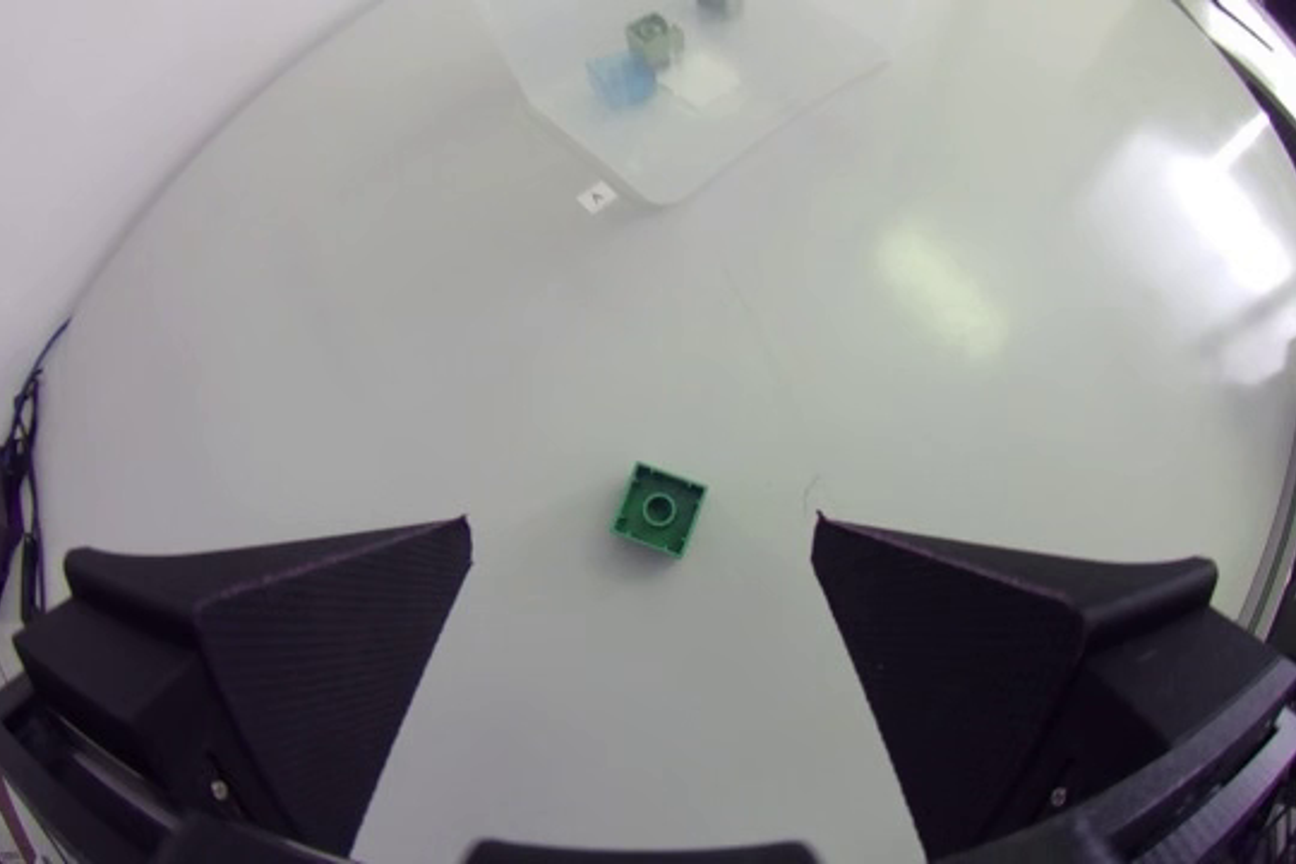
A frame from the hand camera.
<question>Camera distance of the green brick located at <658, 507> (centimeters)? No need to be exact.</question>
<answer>It's roughly 22 cm from the lens.</answer>
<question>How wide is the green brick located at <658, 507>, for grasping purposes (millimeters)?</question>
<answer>Around 31 mm across.</answer>
